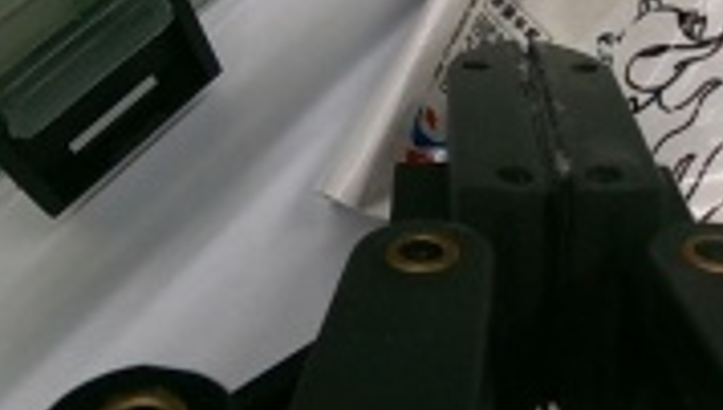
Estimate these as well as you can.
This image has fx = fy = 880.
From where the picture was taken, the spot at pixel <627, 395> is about 7 centimeters away.
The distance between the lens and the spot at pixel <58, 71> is 9 centimeters.
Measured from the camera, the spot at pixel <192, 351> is 11 centimeters away.
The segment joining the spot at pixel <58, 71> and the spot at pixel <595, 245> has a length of 6 centimeters.
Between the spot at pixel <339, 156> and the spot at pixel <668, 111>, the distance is 4 centimeters.
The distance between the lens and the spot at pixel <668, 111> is 10 centimeters.
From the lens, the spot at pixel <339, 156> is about 11 centimeters away.
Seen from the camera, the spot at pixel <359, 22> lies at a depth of 12 centimeters.
